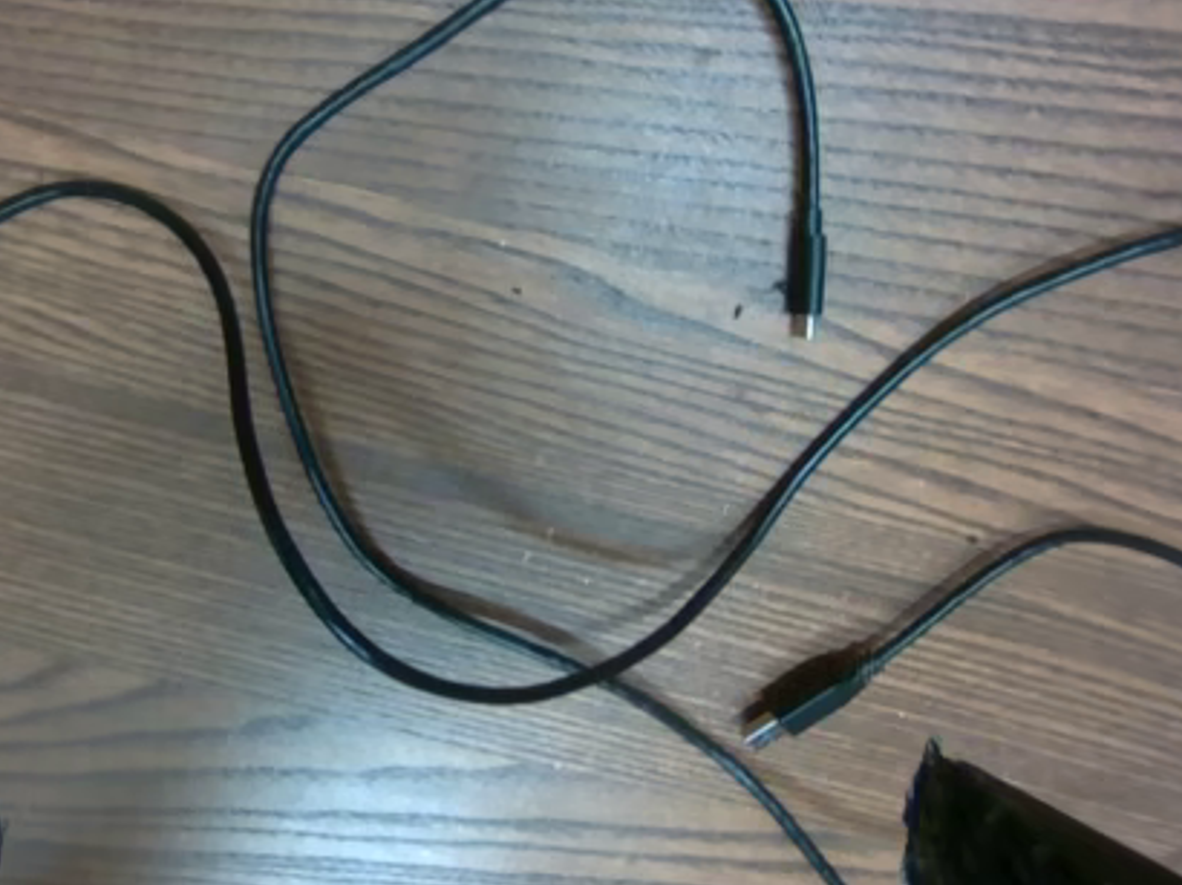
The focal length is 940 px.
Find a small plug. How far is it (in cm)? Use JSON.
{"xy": [825, 681], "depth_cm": 29.4}
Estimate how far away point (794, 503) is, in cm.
28.6
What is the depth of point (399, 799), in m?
0.313
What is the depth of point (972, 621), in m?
0.293
